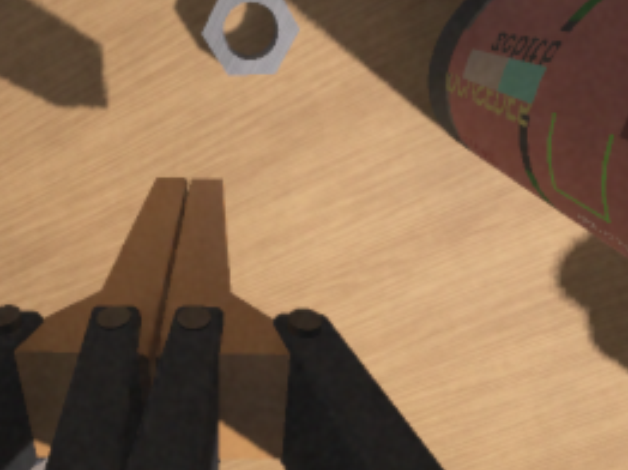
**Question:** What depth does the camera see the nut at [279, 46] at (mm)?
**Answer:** Maybe 140 millimetres.

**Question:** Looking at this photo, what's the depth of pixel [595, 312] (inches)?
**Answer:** 8.9 inches, roughly.

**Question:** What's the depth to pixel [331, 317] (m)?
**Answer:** 0.209 metres.

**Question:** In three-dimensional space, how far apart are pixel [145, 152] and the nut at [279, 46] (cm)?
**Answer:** I get 6.1 centimetres.

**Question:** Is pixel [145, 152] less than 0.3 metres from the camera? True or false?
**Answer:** true

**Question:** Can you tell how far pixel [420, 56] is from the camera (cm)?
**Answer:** Roughly 16.2 centimetres from the viewpoint.

